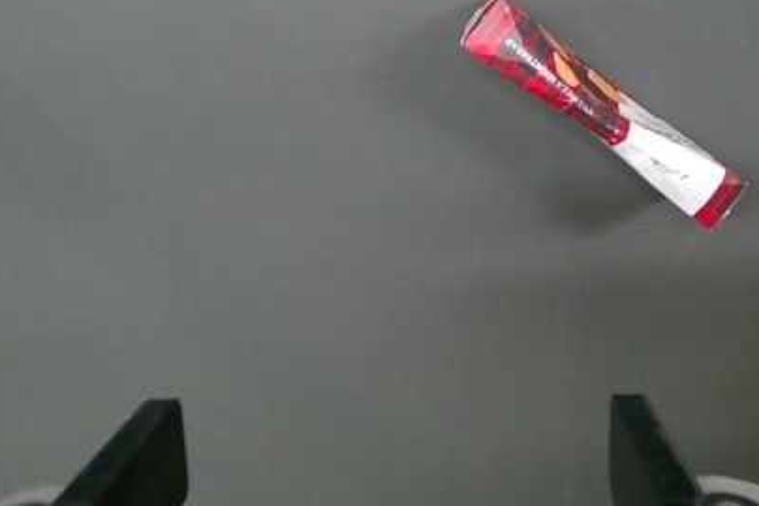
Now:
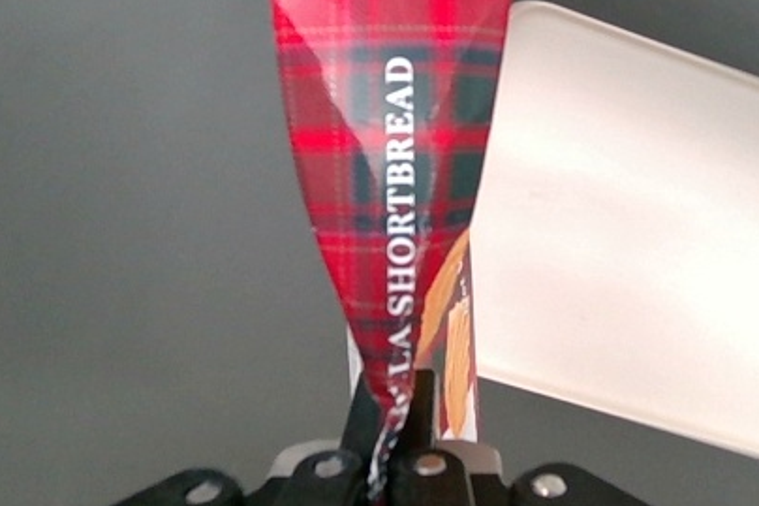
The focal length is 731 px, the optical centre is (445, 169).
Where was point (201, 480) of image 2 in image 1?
on the gripper
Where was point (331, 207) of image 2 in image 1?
moved
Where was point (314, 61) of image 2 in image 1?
moved
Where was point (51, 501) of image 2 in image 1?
[552, 307]
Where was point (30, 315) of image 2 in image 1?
[482, 163]
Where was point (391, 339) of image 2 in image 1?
moved
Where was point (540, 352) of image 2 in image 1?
out of view
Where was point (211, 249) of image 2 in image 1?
[608, 49]
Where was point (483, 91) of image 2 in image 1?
moved
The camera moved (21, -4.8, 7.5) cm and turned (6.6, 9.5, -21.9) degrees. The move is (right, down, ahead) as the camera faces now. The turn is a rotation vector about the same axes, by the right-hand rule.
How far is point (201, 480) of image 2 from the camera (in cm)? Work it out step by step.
In image 1: it moves with the camera, so can't triangulate
Estimated depth ~ 11.0 cm
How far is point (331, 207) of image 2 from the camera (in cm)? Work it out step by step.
In image 1: it moved, so can't triangulate
Estimated depth ~ 11.5 cm
